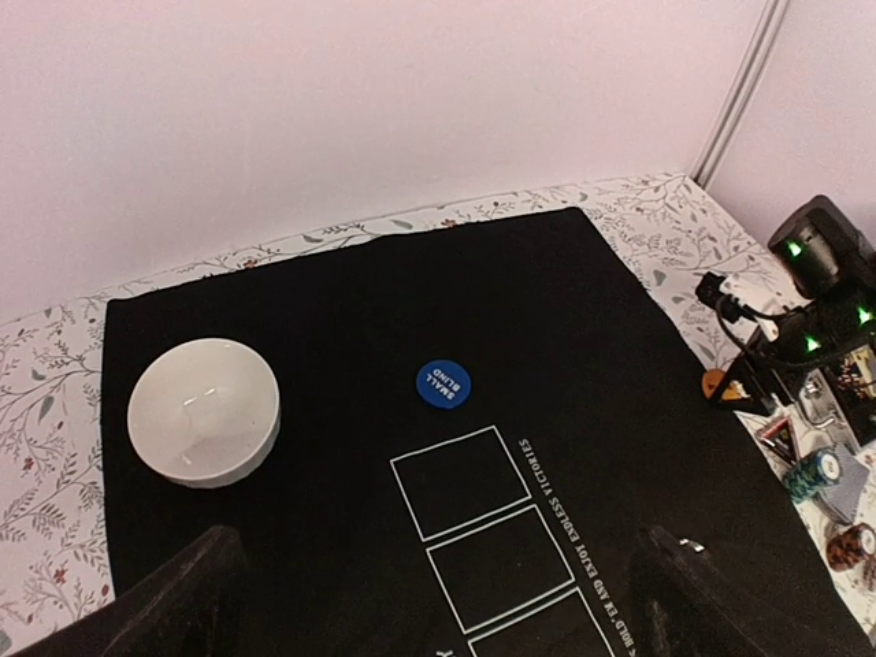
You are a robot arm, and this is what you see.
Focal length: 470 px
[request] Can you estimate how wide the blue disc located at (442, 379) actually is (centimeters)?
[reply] ~4.7 cm
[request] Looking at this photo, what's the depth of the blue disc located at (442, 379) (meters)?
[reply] ~0.411 m
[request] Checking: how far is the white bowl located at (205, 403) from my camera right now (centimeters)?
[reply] ~34.2 cm
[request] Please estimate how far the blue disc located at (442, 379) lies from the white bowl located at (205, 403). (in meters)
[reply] ~0.204 m
